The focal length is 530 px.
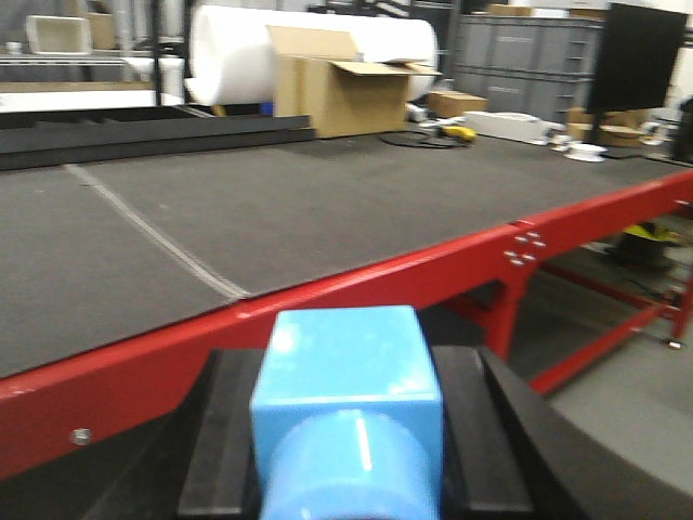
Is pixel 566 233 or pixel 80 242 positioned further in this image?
pixel 566 233

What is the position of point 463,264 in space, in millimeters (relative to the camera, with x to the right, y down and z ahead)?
(232, 43, 1050)

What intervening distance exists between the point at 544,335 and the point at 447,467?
9.601 feet

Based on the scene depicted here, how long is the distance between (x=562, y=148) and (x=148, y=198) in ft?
4.600

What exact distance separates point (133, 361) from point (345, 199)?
57.1 centimetres

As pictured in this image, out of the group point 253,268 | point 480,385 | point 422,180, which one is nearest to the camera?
point 480,385

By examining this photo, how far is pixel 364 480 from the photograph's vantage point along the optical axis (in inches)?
2.98

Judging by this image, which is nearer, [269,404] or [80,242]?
[269,404]

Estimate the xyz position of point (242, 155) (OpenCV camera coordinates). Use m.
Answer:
(-0.275, -0.233, 1.423)

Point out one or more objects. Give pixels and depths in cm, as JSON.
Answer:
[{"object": "light blue block", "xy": [344, 341], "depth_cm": 10.3}]

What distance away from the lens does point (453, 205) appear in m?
1.098

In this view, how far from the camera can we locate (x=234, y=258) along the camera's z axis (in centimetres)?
83.4

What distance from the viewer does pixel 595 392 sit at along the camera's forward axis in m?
2.491

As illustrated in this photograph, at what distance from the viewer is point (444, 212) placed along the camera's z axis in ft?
3.468

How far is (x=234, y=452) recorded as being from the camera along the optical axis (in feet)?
0.283

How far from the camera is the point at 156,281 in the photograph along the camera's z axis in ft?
2.469

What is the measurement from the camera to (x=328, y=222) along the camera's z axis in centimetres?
97.4

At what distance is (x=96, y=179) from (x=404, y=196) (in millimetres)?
653
